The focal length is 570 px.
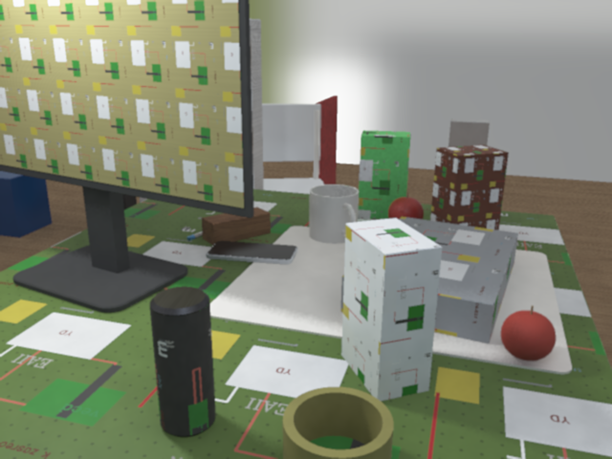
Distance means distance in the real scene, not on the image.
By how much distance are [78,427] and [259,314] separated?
277 mm

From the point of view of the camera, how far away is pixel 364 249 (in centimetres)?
57.9

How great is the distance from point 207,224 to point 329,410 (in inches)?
21.70

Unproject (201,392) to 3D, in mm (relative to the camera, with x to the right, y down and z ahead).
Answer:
(-96, 149, 524)

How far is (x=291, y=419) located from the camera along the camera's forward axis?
48.8cm

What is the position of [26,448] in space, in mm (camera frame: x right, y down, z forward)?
(-254, 199, 520)

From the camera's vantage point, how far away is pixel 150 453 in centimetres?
51.5

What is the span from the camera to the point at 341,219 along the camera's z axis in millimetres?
1004

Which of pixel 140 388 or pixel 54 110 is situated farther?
pixel 54 110

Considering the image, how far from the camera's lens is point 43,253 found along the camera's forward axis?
96.7cm

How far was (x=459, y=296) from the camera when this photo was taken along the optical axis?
69.7 centimetres

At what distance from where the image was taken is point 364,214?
1155 mm

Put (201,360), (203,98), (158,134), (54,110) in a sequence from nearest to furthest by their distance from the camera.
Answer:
1. (201,360)
2. (203,98)
3. (158,134)
4. (54,110)

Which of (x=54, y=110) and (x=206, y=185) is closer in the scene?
(x=206, y=185)

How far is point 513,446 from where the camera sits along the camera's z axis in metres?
0.53

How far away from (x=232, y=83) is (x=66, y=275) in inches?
16.32

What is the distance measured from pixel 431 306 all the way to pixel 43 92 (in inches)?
24.38

